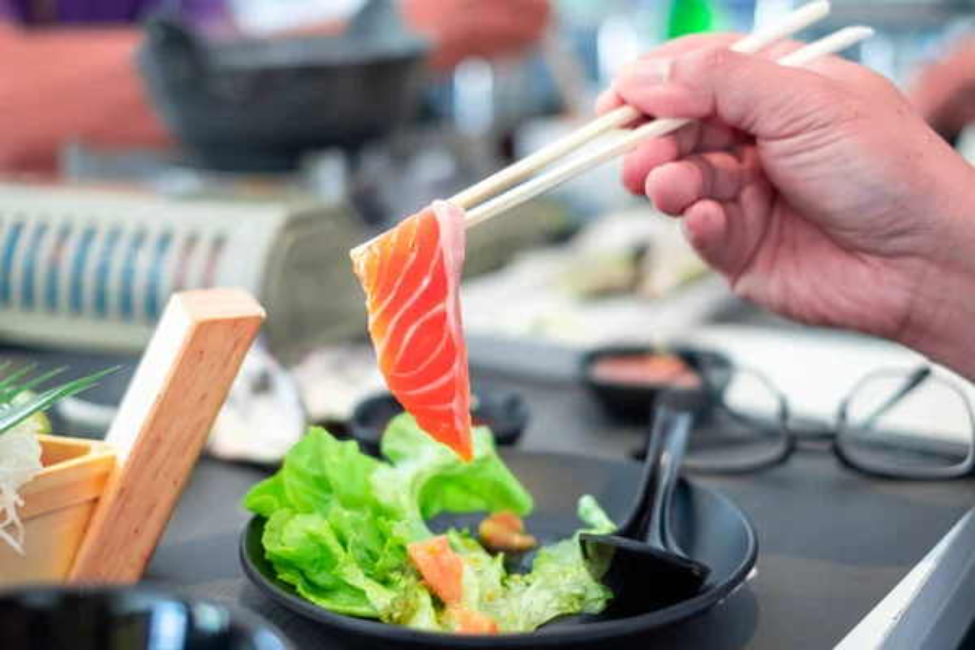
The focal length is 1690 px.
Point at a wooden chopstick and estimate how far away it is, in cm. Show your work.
Location: (645, 134)
Endpoints: (467, 221), (870, 30)
Size in the image = √((870 − 467)² + (221 − 30)²) = 446 px
Actual size ≈ 17.7 cm
Depth = focal length × actual size ÷ size in the image = 1690 × 17.7 ÷ 446 = 67.1 cm
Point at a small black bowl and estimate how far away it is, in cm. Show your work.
Location: (481, 413)
Endpoints: (346, 423), (527, 411)
Size in the image = √((527 − 346)² + (423 − 411)²) = 181 px
Actual size ≈ 8.5 cm
Depth = focal length × actual size ÷ size in the image = 1690 × 8.5 ÷ 181 = 79.4 cm
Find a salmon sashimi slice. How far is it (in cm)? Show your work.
Location: (423, 319)
Endpoints: (410, 218), (459, 455)
Size in the image = √((459 − 410)² + (455 − 218)²) = 242 px
Actual size ≈ 8.9 cm
Depth = focal length × actual size ÷ size in the image = 1690 × 8.9 ÷ 242 = 62.2 cm
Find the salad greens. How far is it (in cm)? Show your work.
Location: (390, 514)
Endpoints: (247, 494), (608, 592)
Size in the image = √((608 − 247)² + (592 − 494)²) = 374 px
Actual size ≈ 13.7 cm
Depth = focal length × actual size ÷ size in the image = 1690 × 13.7 ÷ 374 = 61.9 cm
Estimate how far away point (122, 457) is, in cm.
59.9
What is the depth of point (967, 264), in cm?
73.7
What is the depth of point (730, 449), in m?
0.829
